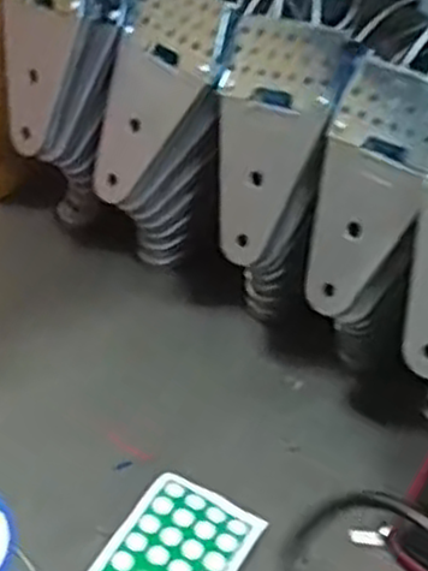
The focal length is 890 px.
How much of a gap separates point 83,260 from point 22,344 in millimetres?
92

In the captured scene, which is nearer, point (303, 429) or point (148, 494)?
point (148, 494)

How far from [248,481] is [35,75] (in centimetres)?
28.5

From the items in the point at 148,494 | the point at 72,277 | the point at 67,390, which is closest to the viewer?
the point at 148,494

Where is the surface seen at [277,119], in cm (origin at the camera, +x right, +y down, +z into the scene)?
(3.5, -9.4, 51.3)

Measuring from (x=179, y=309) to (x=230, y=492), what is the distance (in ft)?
0.499

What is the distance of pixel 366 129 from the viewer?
49.0 centimetres

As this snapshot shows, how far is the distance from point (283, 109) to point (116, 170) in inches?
4.59

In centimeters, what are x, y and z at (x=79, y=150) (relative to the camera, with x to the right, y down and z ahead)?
(-8.9, -8.9, 58.9)

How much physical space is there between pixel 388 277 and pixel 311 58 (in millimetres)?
127

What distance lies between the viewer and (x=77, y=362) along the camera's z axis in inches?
21.23

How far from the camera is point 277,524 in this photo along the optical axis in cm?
47.2

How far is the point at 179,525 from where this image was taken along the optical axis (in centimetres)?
46.0

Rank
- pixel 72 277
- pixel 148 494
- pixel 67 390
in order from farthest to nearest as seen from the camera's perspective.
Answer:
pixel 72 277
pixel 67 390
pixel 148 494

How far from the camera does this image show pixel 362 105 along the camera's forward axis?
19.28 inches

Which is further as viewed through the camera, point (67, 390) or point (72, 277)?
point (72, 277)

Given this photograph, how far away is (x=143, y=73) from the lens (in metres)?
0.541

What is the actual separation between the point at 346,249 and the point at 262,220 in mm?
54

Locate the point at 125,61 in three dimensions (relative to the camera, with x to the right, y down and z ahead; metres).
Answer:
(-0.055, -0.137, 0.553)

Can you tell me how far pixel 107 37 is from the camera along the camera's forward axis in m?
0.558

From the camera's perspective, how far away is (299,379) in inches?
21.89

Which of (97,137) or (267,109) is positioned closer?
(267,109)

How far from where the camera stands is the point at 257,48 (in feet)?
1.689
